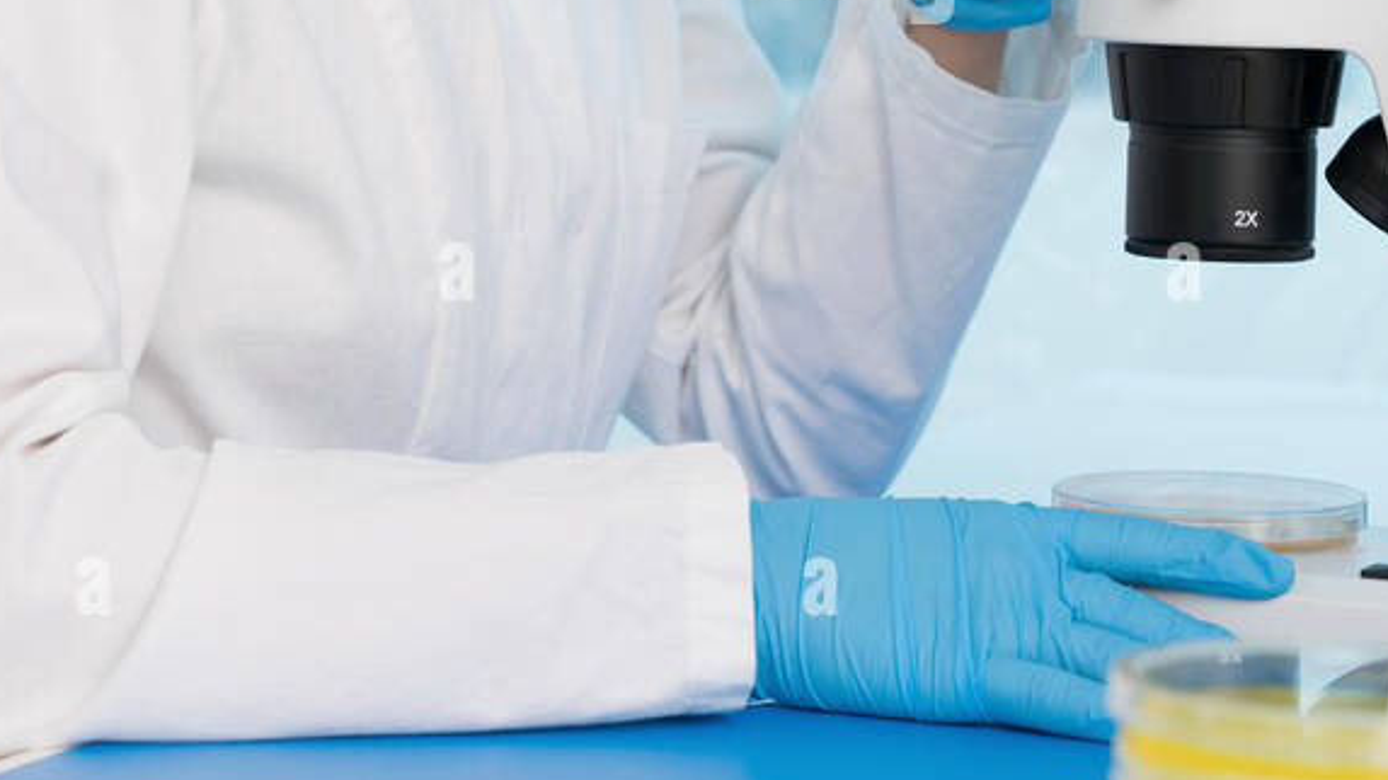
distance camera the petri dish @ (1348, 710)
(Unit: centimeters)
70.8 centimeters

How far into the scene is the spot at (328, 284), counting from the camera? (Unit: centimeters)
101.9 centimeters

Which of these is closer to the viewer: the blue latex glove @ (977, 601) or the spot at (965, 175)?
the blue latex glove @ (977, 601)

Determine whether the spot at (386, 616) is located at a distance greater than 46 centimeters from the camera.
yes

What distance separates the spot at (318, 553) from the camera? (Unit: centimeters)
86.9 centimeters

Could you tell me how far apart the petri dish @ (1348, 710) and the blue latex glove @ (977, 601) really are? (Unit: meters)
0.205 meters

